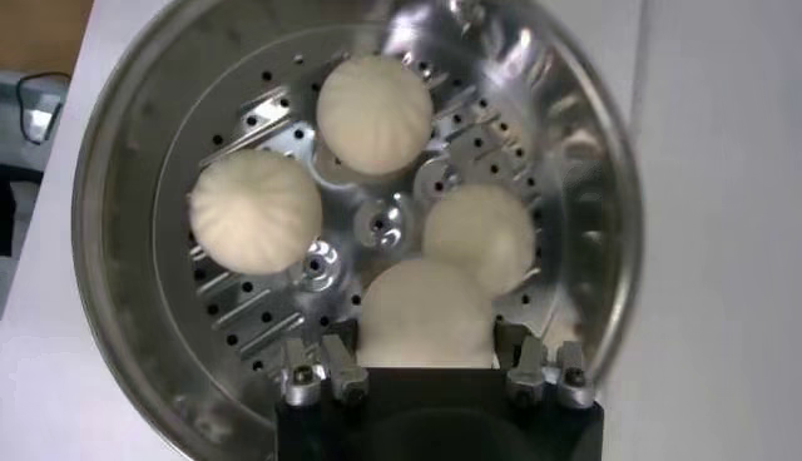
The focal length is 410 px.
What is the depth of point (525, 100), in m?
0.288
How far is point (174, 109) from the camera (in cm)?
25.0
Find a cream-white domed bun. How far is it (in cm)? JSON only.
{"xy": [255, 197], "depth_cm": 22.4}
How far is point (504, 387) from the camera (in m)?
0.155
